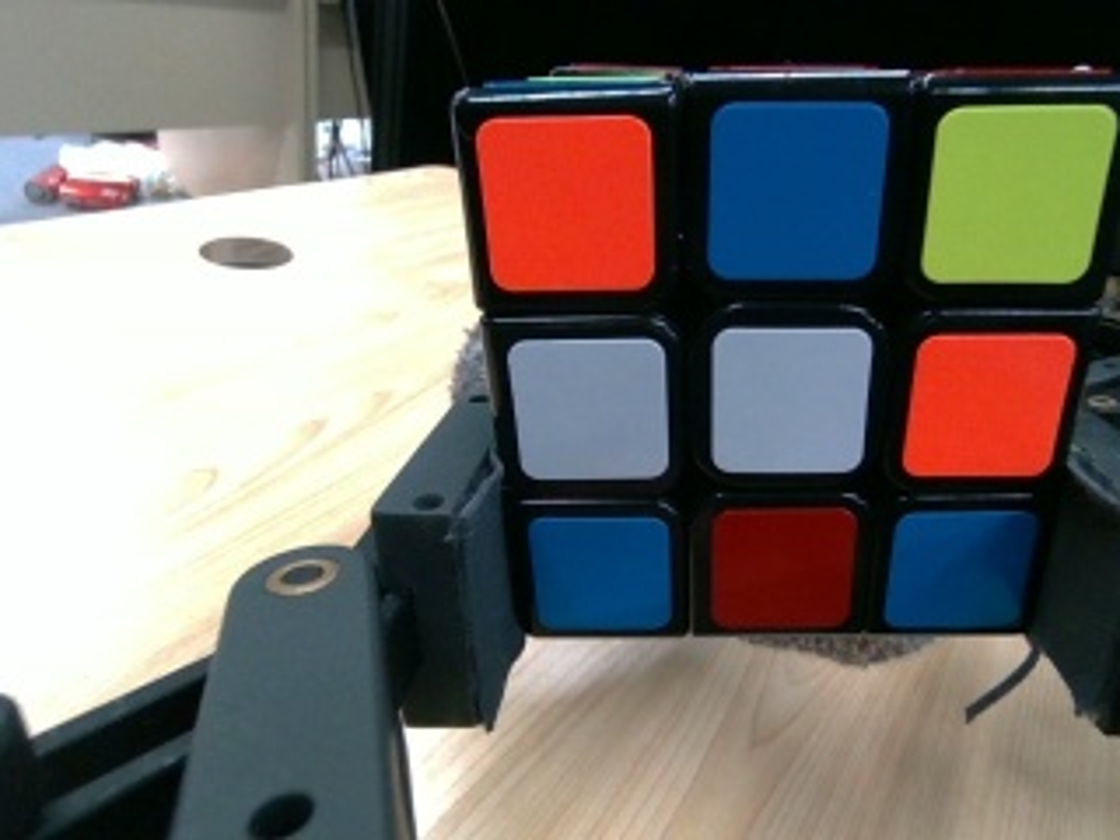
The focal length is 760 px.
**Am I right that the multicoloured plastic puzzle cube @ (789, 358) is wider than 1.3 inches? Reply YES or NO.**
YES

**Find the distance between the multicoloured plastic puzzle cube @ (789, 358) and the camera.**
3.0 inches

